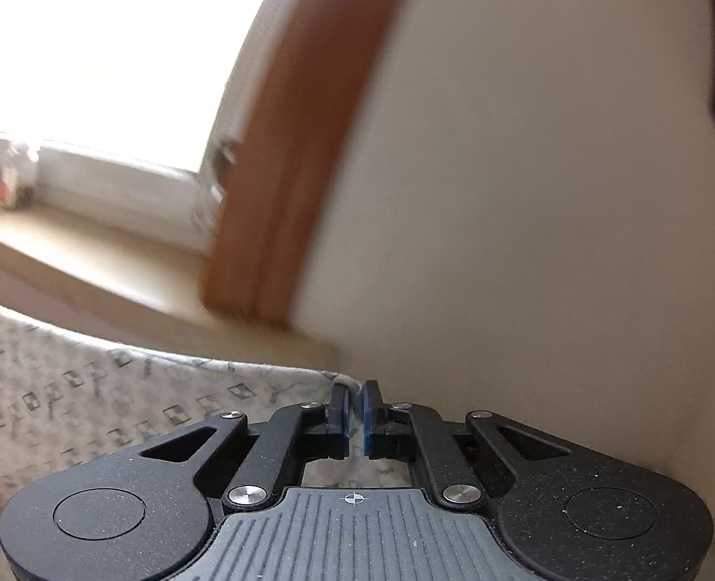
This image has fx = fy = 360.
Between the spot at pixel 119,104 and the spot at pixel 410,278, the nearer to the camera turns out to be the spot at pixel 410,278.
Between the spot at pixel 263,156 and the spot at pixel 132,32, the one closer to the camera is the spot at pixel 263,156.
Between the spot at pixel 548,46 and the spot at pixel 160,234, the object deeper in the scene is the spot at pixel 160,234.
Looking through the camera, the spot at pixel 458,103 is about 24.8 centimetres away.
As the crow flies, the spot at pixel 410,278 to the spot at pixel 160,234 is 26.9 centimetres.
